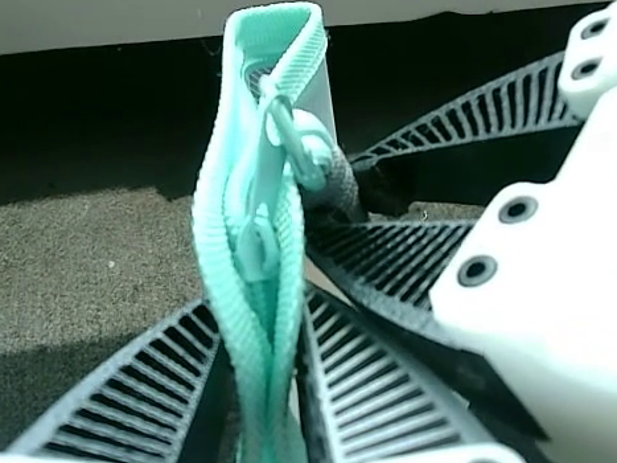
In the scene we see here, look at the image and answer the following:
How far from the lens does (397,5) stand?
1.505ft

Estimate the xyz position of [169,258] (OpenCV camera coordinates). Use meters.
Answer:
(-0.071, 0.014, 0.308)

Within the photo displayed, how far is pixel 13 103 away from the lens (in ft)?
1.113

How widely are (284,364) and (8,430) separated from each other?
0.199 m

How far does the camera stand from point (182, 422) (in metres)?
0.090

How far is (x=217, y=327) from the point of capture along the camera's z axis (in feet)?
0.366

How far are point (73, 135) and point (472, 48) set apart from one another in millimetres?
267

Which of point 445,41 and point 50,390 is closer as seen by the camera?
point 50,390

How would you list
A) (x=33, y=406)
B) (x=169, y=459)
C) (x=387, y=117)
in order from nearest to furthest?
1. (x=169, y=459)
2. (x=33, y=406)
3. (x=387, y=117)

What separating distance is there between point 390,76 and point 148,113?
156 millimetres

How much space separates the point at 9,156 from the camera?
1.063ft

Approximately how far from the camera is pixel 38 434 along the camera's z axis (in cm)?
8.5

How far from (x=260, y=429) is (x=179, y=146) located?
25.1cm

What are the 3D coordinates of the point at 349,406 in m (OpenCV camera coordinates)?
(0.006, 0.026, 0.091)

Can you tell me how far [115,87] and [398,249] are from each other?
11.14 inches

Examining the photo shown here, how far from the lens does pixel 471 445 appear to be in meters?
0.085

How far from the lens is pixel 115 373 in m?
0.096

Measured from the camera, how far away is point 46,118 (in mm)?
338

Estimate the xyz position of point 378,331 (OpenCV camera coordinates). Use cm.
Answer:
(1.2, 1.8, 10.9)

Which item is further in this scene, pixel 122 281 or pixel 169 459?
pixel 122 281

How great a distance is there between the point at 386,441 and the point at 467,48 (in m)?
0.373

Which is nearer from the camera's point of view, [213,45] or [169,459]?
[169,459]

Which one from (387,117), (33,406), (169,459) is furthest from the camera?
(387,117)
